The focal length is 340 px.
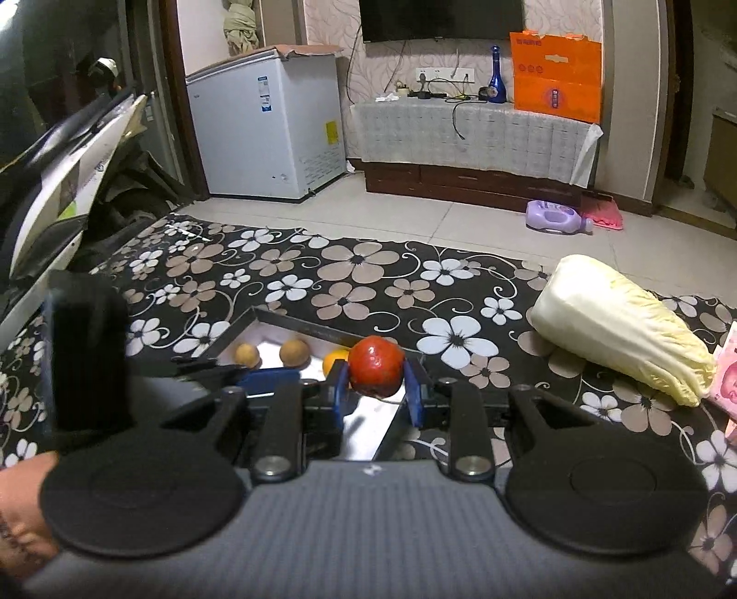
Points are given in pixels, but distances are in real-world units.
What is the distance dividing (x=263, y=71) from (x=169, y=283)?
148.9 cm

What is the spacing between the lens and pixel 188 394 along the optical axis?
0.522ft

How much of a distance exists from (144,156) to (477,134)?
144.0 cm

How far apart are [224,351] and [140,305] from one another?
8.99 inches

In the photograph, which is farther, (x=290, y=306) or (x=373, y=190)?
(x=373, y=190)

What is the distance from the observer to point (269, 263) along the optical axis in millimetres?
462

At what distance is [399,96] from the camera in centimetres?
175.0

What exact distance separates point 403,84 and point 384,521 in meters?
2.154

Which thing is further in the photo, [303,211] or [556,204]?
[303,211]

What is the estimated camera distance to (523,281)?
0.382m

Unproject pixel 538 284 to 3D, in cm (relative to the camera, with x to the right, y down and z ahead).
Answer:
(19.4, 0.2, 37.3)

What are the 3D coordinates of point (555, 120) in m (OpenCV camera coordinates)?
(0.790, -0.709, 1.217)

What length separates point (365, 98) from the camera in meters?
1.961

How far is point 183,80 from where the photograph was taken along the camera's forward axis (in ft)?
5.446

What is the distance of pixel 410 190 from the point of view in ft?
5.839

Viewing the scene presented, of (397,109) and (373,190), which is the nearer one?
(397,109)

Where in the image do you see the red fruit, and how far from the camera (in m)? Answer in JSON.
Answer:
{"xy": [377, 372], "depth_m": 0.131}

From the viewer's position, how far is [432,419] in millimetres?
93
